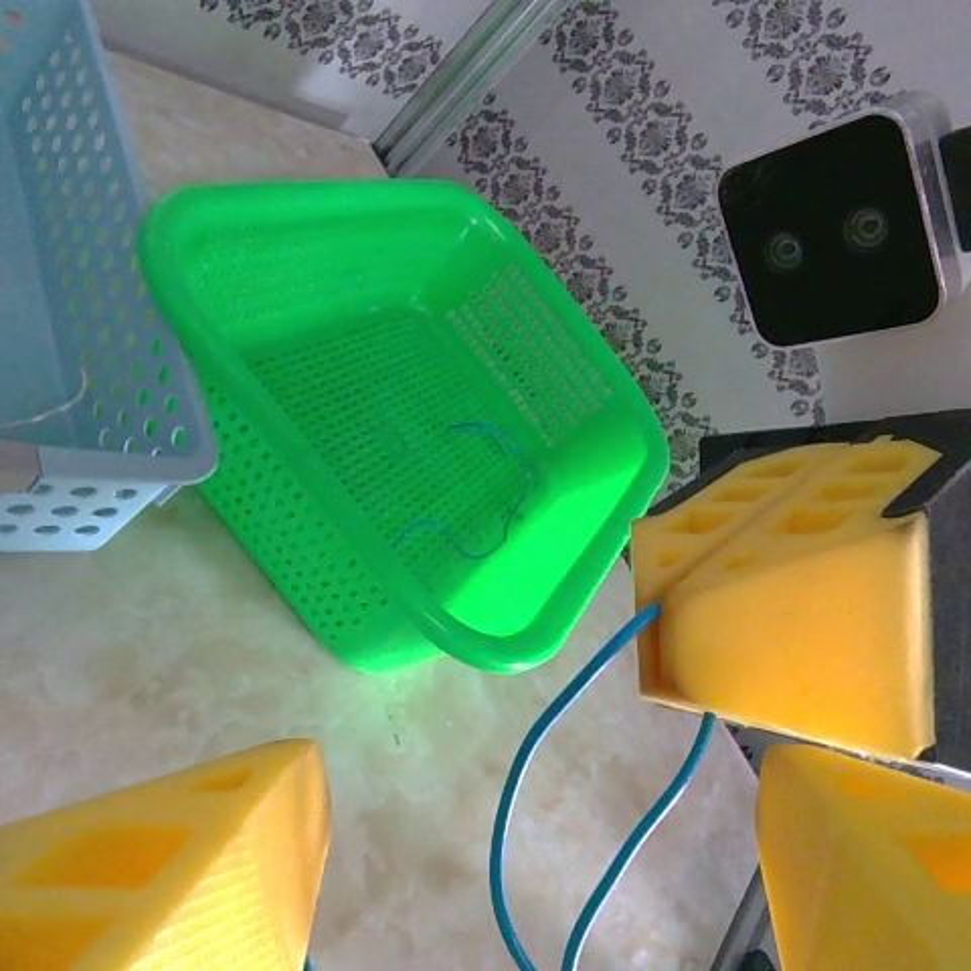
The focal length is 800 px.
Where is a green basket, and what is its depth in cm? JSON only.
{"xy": [444, 454], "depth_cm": 55.6}
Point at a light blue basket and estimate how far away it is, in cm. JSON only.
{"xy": [27, 304], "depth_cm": 36.8}
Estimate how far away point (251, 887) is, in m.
0.071
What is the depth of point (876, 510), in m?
0.116
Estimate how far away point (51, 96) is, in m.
0.391
